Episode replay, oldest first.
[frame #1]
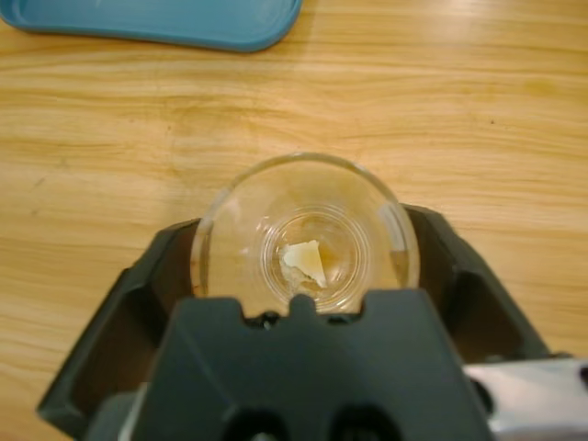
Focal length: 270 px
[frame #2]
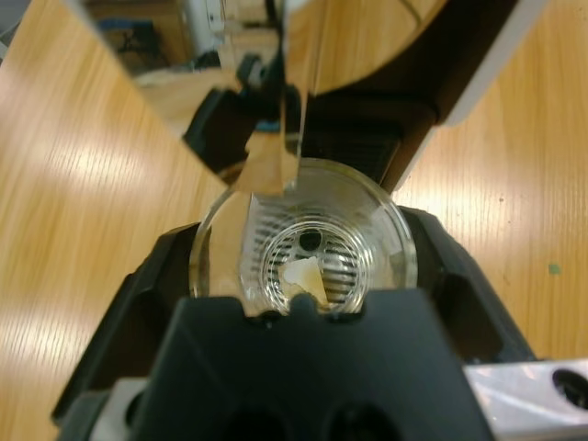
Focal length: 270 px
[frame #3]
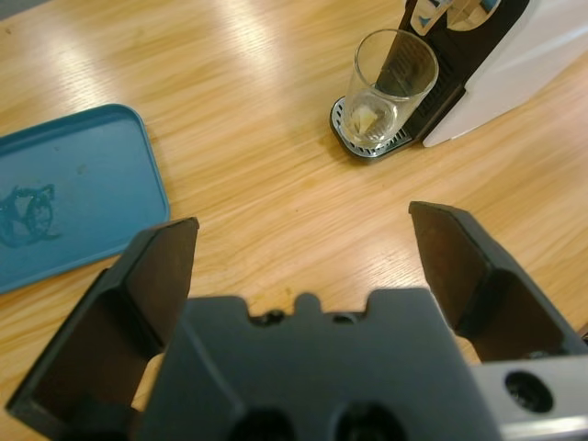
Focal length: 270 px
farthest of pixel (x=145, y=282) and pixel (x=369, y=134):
pixel (x=369, y=134)
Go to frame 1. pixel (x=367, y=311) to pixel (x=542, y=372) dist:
3.1 cm
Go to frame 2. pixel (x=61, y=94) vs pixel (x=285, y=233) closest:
pixel (x=285, y=233)
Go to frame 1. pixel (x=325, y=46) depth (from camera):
17.4 cm
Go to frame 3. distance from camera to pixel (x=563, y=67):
29.1 cm
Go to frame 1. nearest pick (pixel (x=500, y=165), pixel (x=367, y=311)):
pixel (x=367, y=311)
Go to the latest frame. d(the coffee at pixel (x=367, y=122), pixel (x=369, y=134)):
1.9 cm
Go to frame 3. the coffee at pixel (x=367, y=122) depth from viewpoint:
26.2 cm
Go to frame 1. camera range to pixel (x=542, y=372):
4.6 cm
